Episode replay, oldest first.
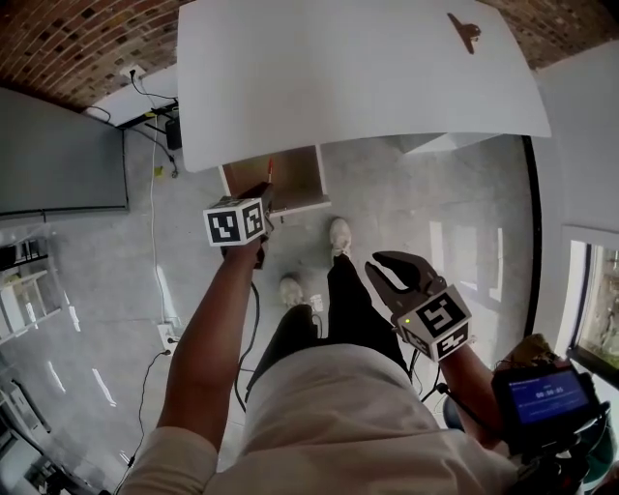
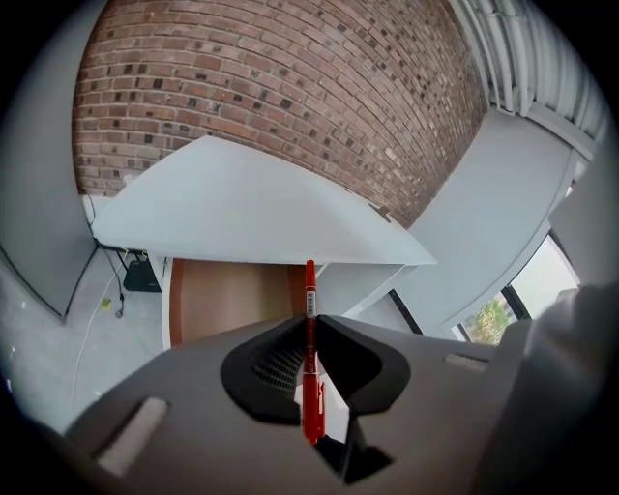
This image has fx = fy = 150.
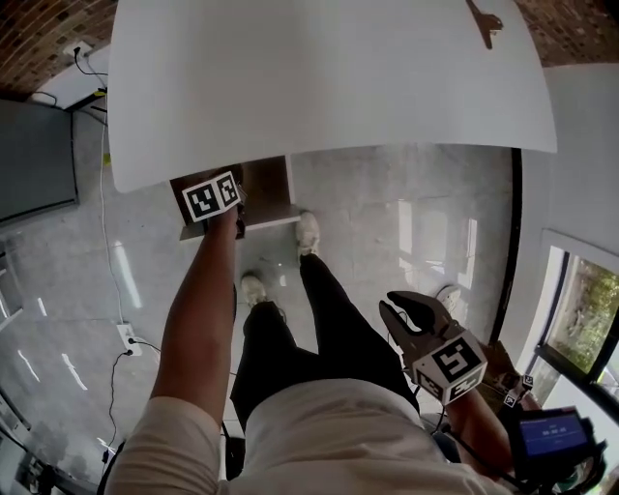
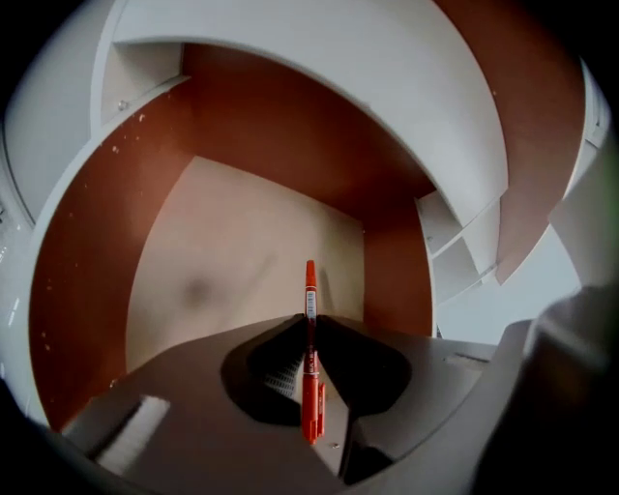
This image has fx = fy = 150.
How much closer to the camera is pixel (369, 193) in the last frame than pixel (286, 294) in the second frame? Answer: 217 mm
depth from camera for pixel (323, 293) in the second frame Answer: 1080 mm
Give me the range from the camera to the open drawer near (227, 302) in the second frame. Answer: 307 mm
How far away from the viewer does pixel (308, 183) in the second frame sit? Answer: 486 mm
